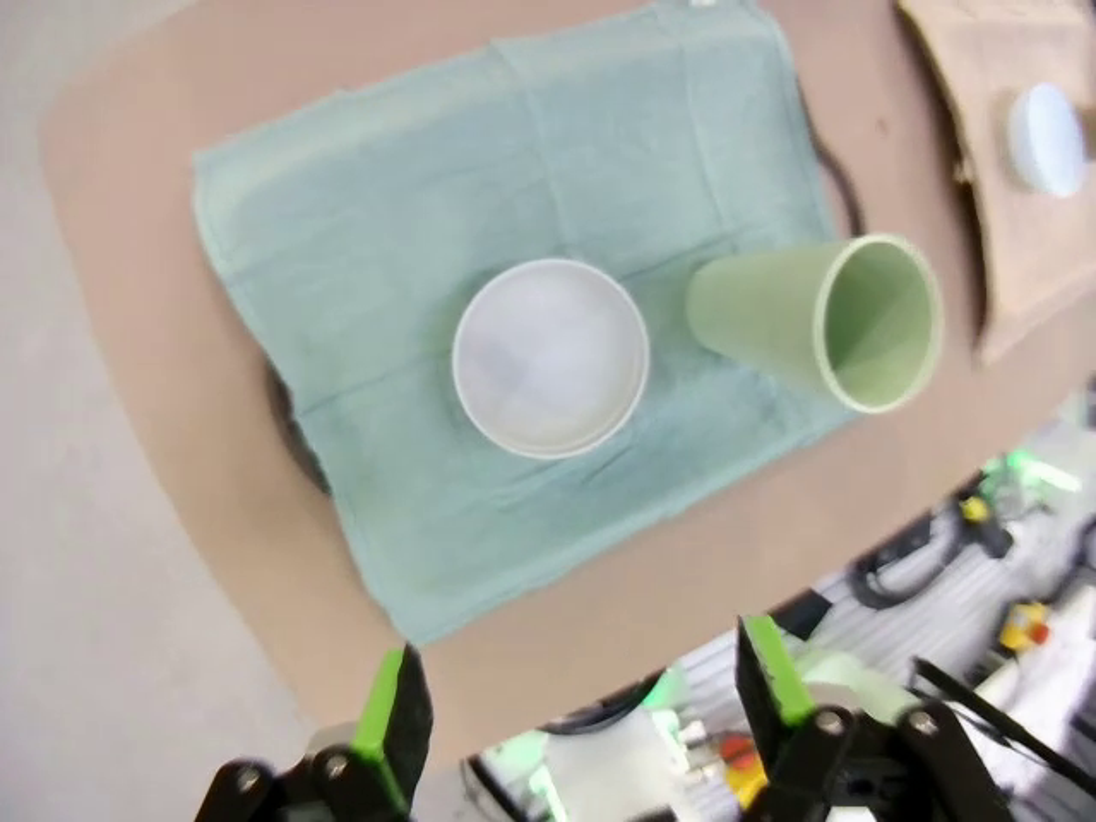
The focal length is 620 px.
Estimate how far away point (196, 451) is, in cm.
34.9
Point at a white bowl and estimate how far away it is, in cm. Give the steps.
Location: (553, 346)
Edges: (550, 259), (550, 458)
Apparent span = 458 - 259 = 199 px
Real span ≈ 12.2 cm
Depth = focal length * real span / apparent span = 620 * 12.2 / 199 = 38.0 cm
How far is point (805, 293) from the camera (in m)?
0.266
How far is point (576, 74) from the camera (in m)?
0.362
